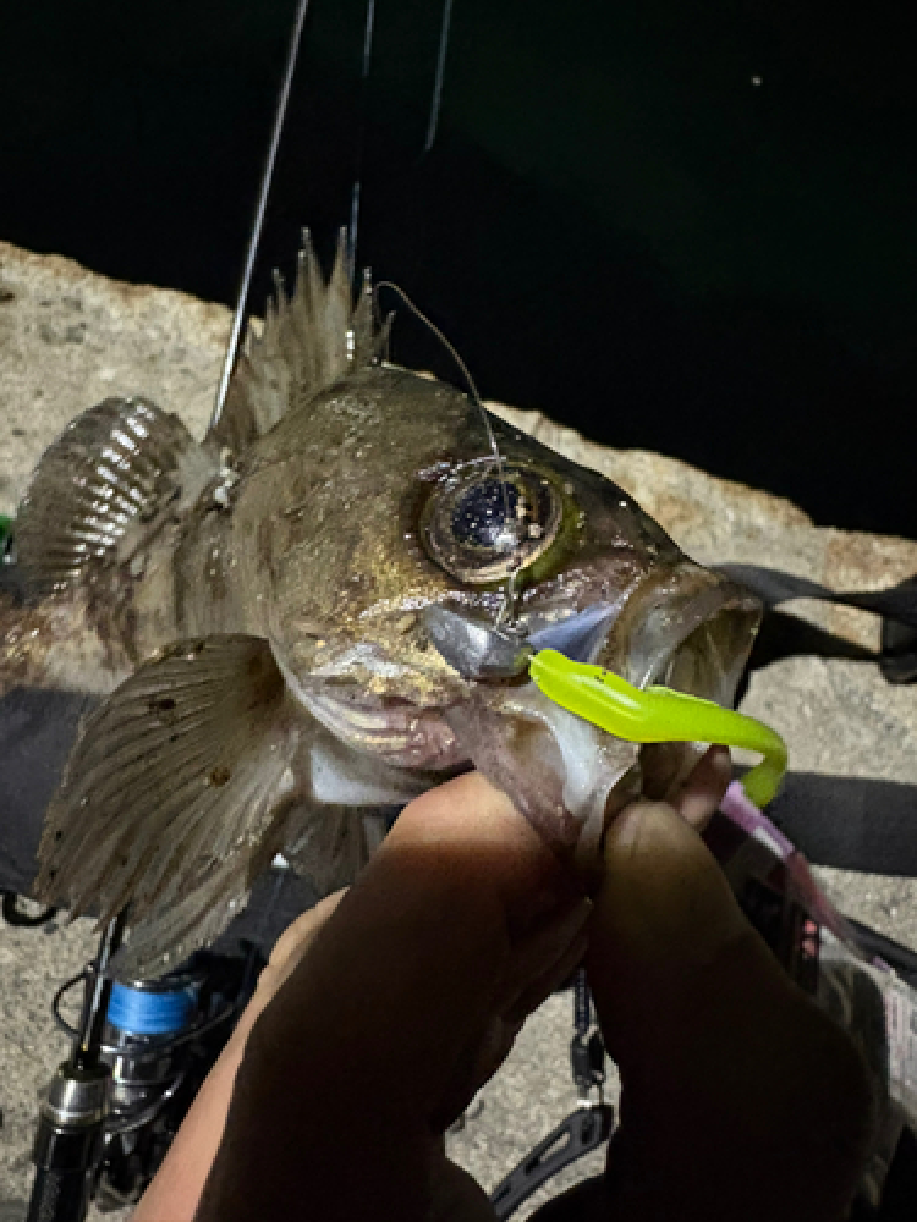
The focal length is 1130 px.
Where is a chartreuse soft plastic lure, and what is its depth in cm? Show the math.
Location: (661, 717)
Endpoints: (529, 665), (786, 766)
Apparent size = sqrt((786 - 529)^2 + (766 - 665)^2) = 276 px
Physical size: about 3.6 cm
Depth = focal length * physical size / apparent size = 1130 * 3.6 / 276 = 14.7 cm
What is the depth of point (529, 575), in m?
0.171
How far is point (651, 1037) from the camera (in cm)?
13.0
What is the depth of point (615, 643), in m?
0.160
